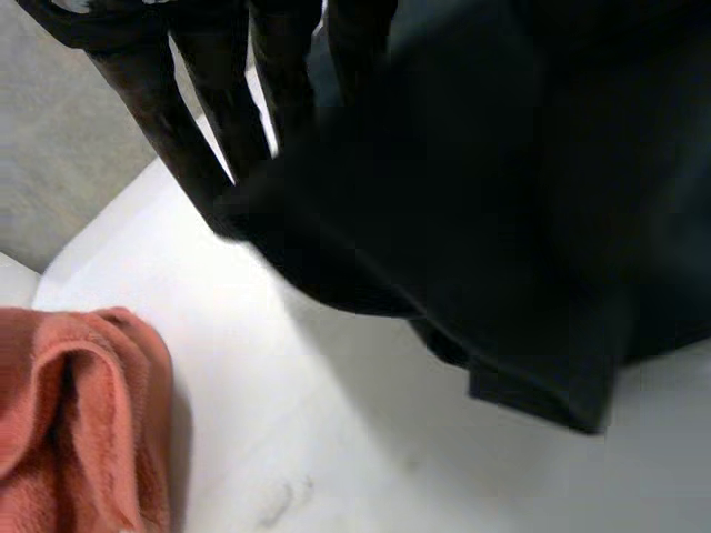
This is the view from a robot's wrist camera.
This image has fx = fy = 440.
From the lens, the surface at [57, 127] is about 54.6 centimeters away.
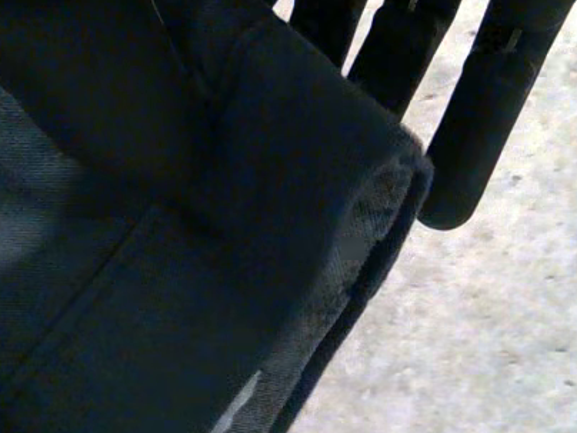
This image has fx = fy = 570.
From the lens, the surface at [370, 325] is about 51.4 centimeters away.
